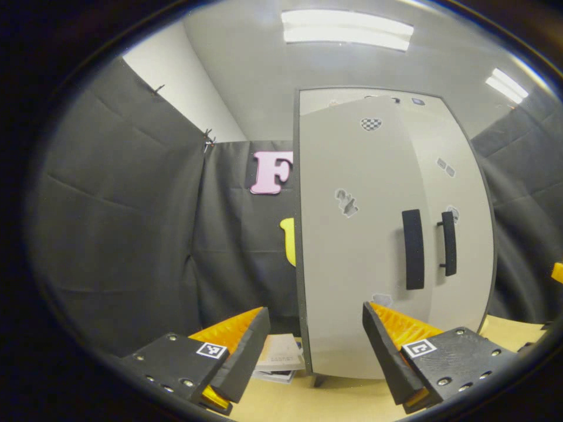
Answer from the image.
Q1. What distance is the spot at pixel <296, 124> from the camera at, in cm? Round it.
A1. Maybe 50 cm.

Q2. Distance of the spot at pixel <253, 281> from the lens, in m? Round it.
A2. 0.93 m.

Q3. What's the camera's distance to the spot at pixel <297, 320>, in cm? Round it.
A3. Maybe 87 cm.

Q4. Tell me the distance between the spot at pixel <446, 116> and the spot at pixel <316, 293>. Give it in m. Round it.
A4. Roughly 0.70 m.

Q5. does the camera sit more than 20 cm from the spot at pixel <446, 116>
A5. Yes

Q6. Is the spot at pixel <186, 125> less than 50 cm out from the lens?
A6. No

